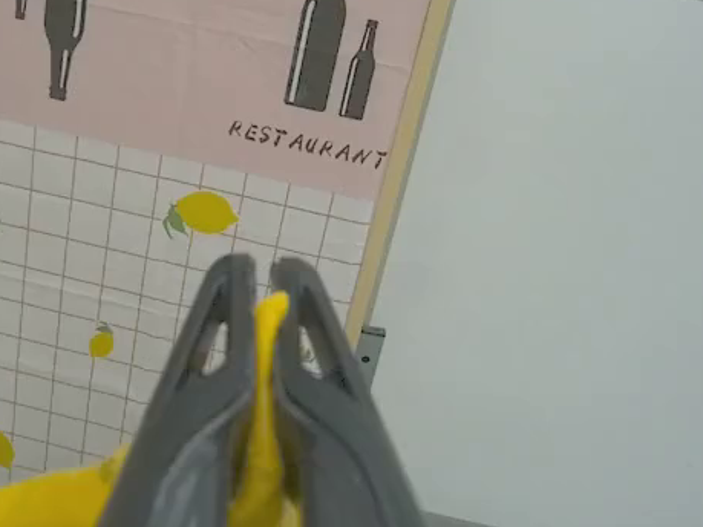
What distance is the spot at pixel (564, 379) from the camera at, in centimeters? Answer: 112.1 cm
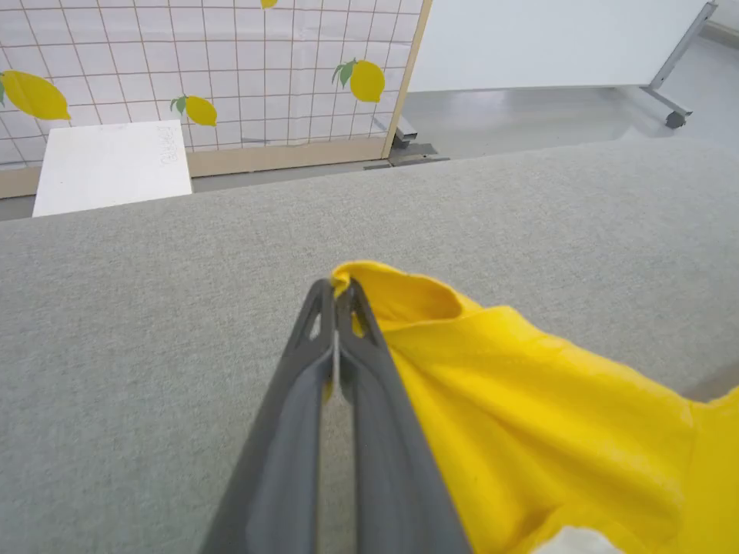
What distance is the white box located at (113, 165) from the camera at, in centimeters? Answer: 55.1 cm
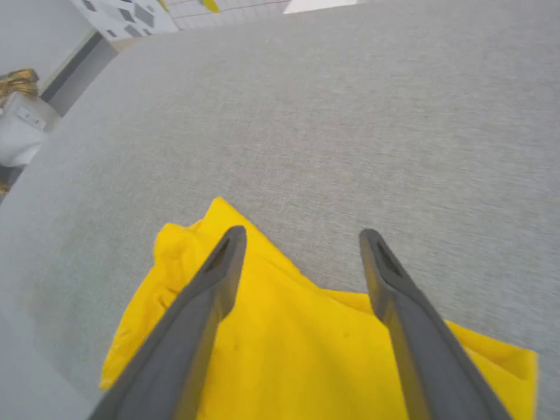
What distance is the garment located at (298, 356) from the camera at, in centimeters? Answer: 16.9 cm
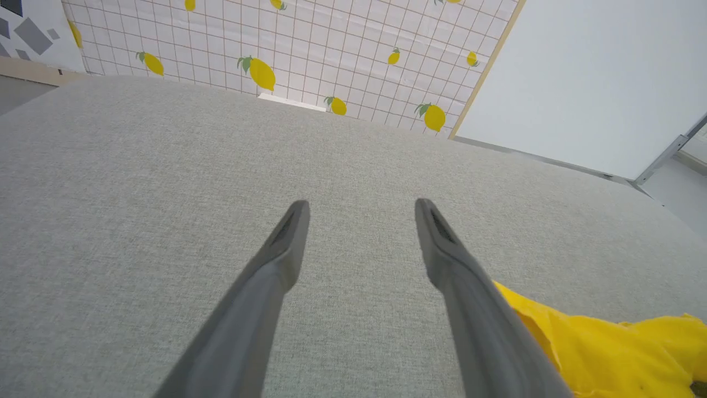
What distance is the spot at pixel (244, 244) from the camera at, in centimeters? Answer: 20.1 cm
